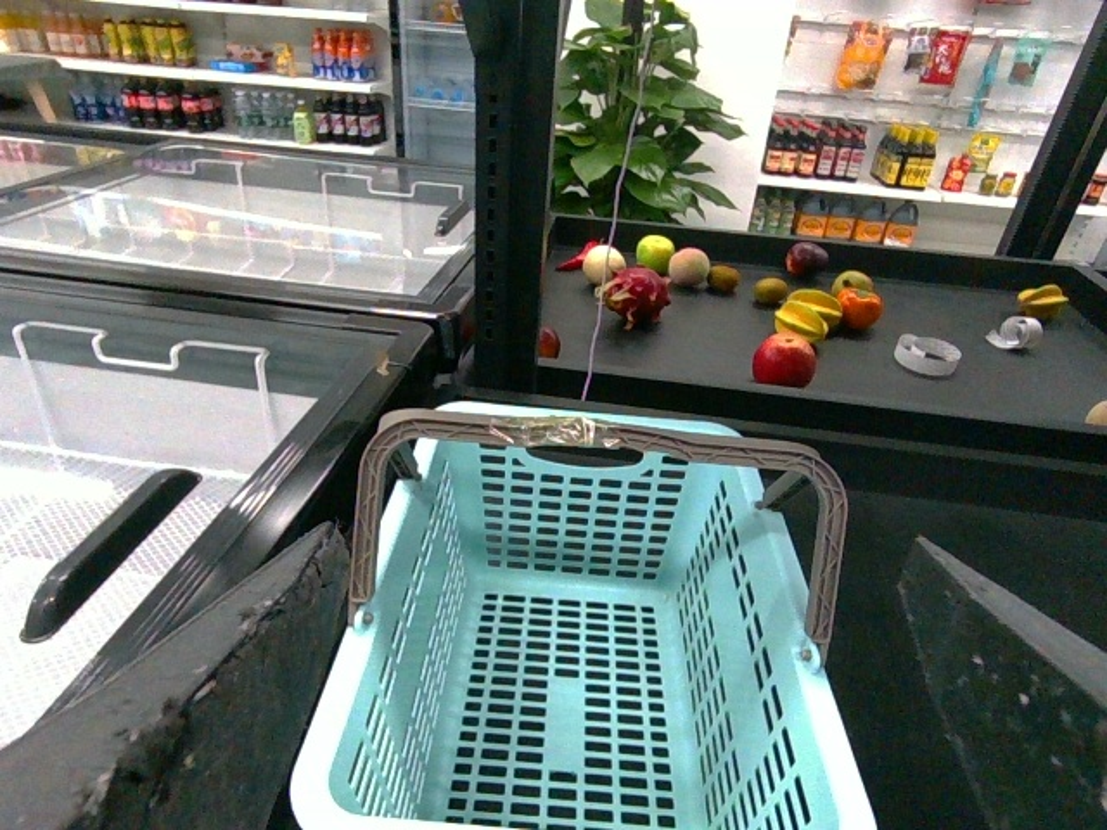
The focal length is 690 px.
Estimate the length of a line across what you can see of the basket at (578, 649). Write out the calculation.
Real span ≈ 29.0 cm
Opposite edges: (351, 616), (831, 616)
Span in pixels = 831 - 351 = 480 px
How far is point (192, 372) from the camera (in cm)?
88.7
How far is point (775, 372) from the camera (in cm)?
111.9
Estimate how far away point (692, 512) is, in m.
0.68
